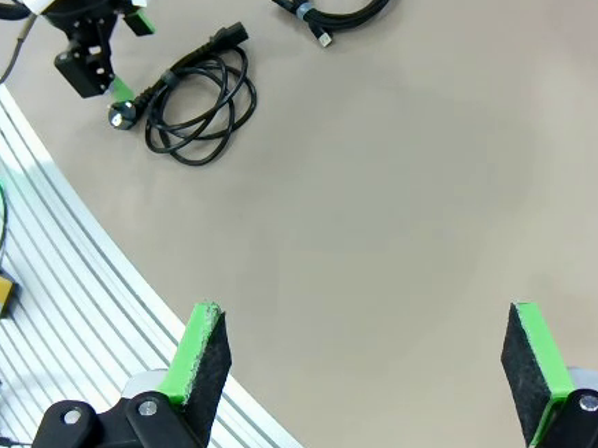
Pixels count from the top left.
Operator: Is the camera more than 0.2 m away from the spot at column 412, row 339?
1: No
2: Yes
Robot: 2
Operator: Could you estimate how far the spot at column 310, row 236 is from the camera?
1: 0.851 m
2: 0.500 m
Robot: 2
Operator: What is the depth value of the spot at column 403, row 91?
1: 0.508 m
2: 1.084 m
Robot: 1
Operator: Guess how far the spot at column 420, row 267 is from the lens.
1: 0.287 m
2: 0.471 m
Robot: 2
Operator: Kindly provide the distance between the spot at column 310, row 236 and the spot at column 383, row 77.
1: 0.187 m
2: 0.122 m
Robot: 1
Operator: Give the 3D distance separating the spot at column 412, row 339 and the spot at column 406, row 180.
1: 0.157 m
2: 0.287 m
Robot: 1
